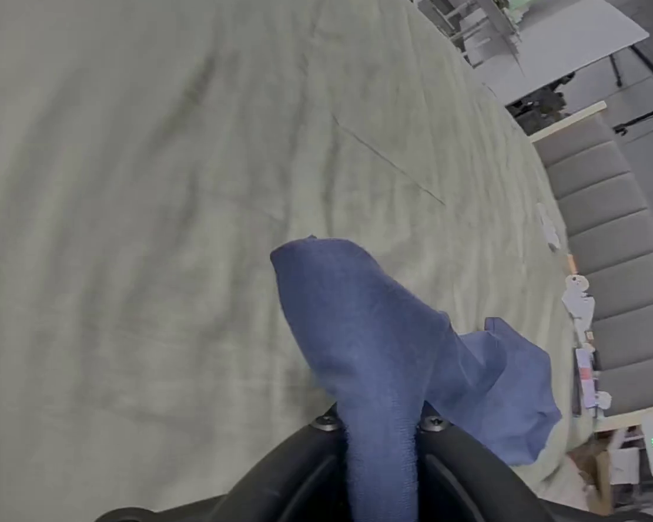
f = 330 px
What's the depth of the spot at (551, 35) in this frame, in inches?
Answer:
89 inches
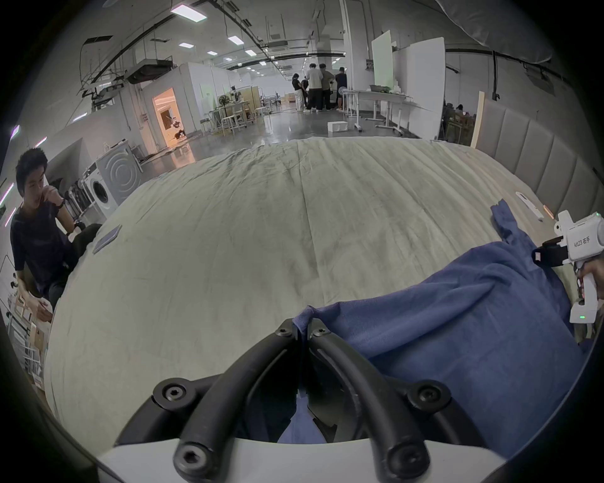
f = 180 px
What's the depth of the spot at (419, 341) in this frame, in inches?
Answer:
5 inches
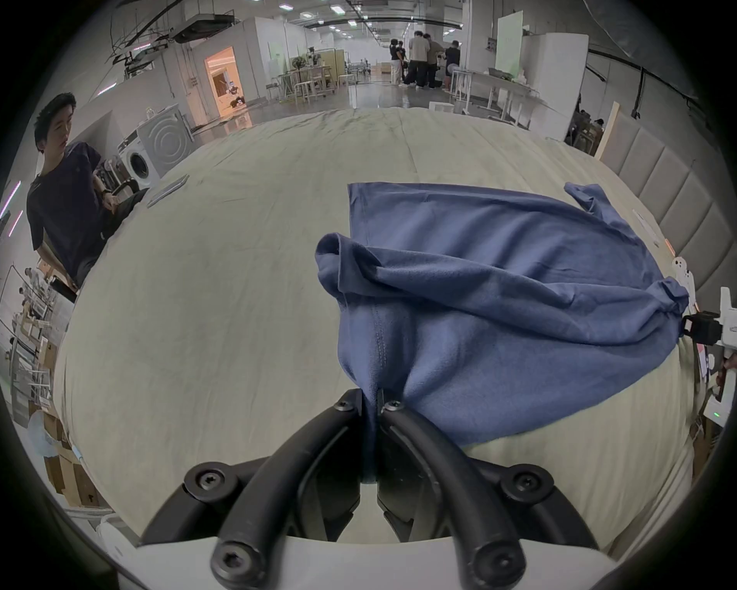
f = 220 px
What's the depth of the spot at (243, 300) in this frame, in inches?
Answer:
8 inches
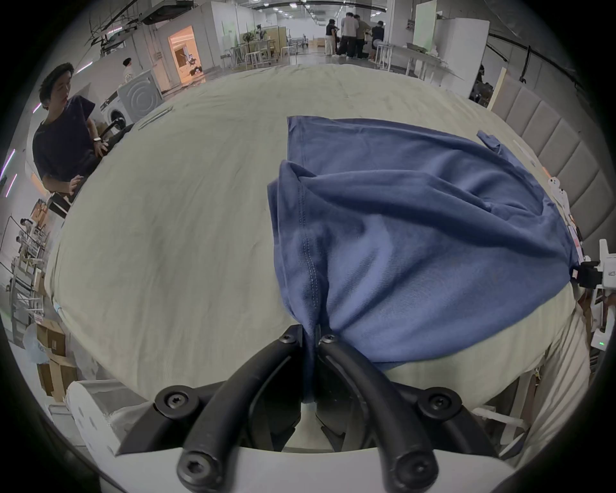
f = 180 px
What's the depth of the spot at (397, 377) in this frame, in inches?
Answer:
4 inches
